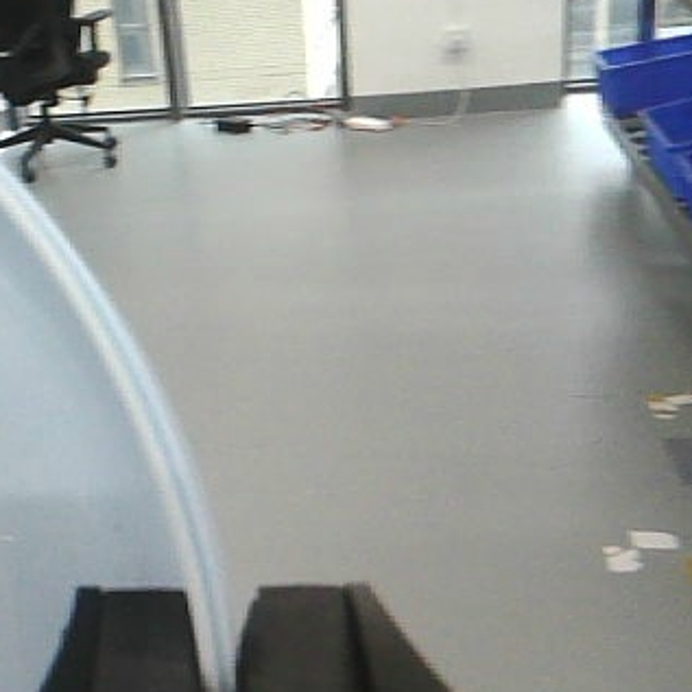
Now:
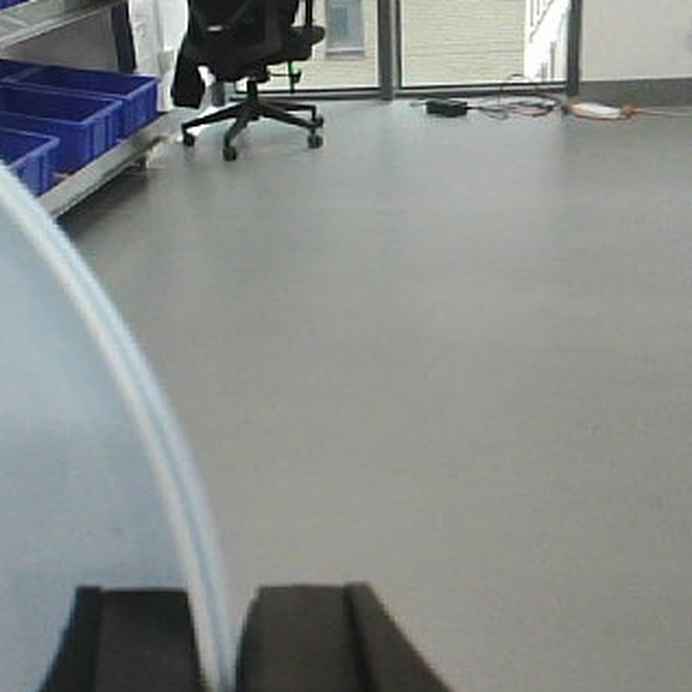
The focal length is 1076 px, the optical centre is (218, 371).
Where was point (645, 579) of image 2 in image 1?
[431, 527]
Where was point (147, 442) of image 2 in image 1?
moved
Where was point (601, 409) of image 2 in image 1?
[386, 386]
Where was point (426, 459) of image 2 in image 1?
[235, 444]
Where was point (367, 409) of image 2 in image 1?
[178, 404]
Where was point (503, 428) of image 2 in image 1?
[302, 411]
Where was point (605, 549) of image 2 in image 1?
[396, 505]
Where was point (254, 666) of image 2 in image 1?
on the gripper
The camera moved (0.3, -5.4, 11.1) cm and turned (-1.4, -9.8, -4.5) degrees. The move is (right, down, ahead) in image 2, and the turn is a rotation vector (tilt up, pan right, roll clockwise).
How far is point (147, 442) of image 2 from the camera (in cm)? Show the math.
Match in image 1: it moved, so can't triangulate
Depth ≈ 12.3 cm
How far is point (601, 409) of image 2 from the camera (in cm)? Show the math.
Match in image 1: (386, 386)
Lens distortion: small
Corrected for the turn = (386, 386) rotated by (1.4, 9.8, 4.5) degrees = (581, 381)
Shift in y = 381 - 409 = -28 px
Pixels from centre = 381 - 371 = 10 px
Depth = (focal length · move down - pixels from centre · move ahead) / shift = (1076 · (-5.4) - 10 · 11.1) / (-28) = (-5810.4 - 111) / (-28) = -5921.4 / (-28) = 211.5 cm
